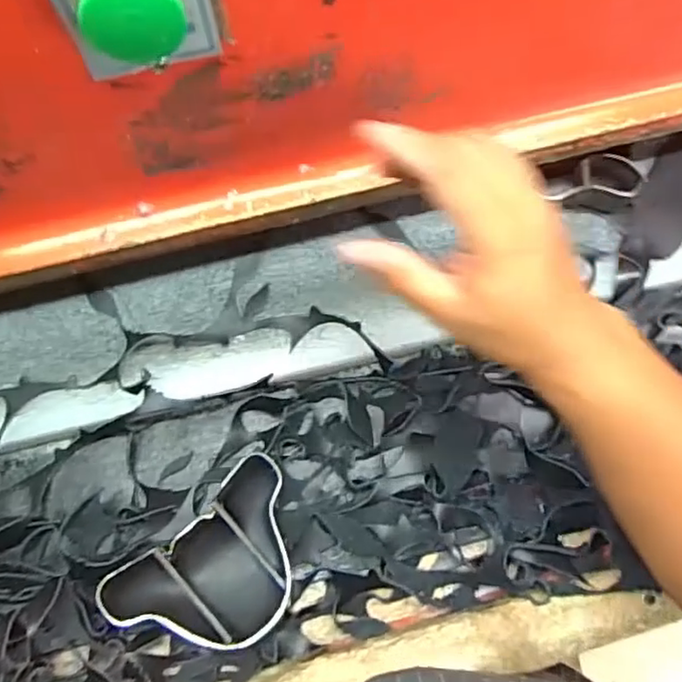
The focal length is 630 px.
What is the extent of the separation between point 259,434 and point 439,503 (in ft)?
0.466

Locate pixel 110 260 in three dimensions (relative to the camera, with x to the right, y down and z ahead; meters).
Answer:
(-0.153, -0.054, 0.421)

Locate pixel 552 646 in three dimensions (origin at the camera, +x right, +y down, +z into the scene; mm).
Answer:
(133, 192, 398)

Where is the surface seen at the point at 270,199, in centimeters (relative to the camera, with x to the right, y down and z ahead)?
(-4.7, -9.4, 42.0)

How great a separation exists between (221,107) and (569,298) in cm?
20.6

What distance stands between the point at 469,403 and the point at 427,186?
249 millimetres

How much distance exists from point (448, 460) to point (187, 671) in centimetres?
22.5

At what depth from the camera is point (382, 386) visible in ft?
1.620

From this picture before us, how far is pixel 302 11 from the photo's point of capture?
0.289 meters

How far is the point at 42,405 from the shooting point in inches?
17.69

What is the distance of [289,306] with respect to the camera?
473 millimetres

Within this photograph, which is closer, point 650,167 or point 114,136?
point 114,136

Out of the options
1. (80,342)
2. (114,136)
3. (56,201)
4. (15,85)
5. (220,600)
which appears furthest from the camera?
(80,342)

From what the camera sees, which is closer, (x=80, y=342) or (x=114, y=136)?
(x=114, y=136)

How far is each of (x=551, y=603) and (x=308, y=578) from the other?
0.531 feet

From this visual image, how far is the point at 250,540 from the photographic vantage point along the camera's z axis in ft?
1.423

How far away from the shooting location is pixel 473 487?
0.458 metres

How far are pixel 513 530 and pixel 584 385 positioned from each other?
175mm

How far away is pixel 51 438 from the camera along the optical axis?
0.458 meters

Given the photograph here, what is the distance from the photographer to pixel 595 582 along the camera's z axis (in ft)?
1.370

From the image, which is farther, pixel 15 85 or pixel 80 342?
pixel 80 342

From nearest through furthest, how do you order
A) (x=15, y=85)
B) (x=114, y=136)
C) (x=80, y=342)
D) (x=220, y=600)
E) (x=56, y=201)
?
(x=15, y=85) < (x=114, y=136) < (x=56, y=201) < (x=220, y=600) < (x=80, y=342)

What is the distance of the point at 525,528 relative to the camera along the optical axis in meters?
0.438
